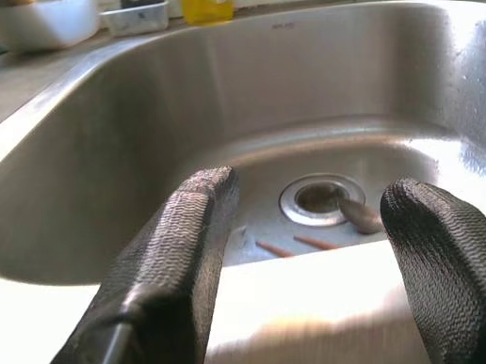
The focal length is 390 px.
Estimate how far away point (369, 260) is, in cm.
10.6
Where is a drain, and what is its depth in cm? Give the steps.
Location: (308, 201)
Edge pixels: (280, 200), (364, 200)
Size in pixels = 364 - 280 = 84 px
Physical size ≈ 10.1 cm
Depth = focal length * physical size / size in pixels = 390 * 10.1 / 84 = 46.9 cm
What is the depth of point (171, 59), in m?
0.46
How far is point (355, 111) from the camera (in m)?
0.56
